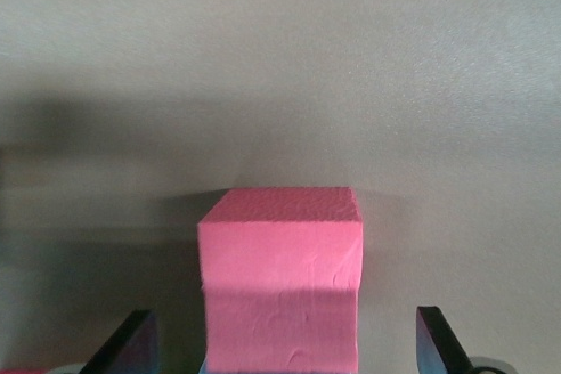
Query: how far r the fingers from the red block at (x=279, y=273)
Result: The fingertips are 22 mm from the red block at (x=279, y=273).
